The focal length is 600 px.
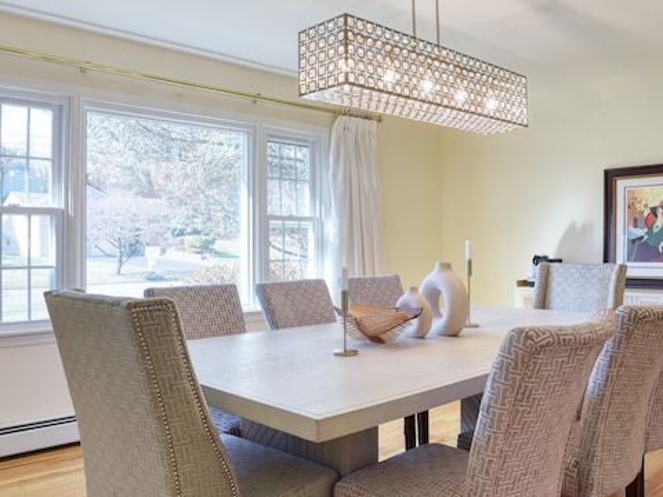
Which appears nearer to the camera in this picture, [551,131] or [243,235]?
[243,235]

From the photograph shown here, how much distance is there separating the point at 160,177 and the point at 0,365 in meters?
1.49

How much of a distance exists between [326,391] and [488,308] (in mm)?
2135

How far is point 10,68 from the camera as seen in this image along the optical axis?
320 cm

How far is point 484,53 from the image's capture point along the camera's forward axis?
4.11m

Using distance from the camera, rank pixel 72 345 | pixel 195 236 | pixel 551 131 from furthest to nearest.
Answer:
1. pixel 551 131
2. pixel 195 236
3. pixel 72 345

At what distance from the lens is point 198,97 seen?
398cm

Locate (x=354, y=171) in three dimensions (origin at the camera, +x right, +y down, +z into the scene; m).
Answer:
(0.18, -0.60, 4.75)

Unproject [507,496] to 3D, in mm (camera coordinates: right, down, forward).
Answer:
(388, 549, 1372)

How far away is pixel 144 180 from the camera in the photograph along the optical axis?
3.85 m

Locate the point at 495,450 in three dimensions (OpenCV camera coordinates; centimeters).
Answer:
(35, 43, 133)

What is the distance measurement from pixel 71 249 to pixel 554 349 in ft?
9.64

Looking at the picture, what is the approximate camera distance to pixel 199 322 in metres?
2.63

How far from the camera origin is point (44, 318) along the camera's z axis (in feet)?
11.1

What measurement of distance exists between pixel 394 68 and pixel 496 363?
150cm

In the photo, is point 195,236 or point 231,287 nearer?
point 231,287

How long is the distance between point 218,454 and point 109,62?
9.61 feet

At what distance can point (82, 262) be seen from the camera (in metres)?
3.48

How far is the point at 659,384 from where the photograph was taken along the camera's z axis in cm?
219

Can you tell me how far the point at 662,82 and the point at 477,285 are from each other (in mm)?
2175

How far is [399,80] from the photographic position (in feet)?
8.12

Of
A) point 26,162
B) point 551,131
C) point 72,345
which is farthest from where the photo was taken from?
point 551,131

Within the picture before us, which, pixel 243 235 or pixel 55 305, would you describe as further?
pixel 243 235
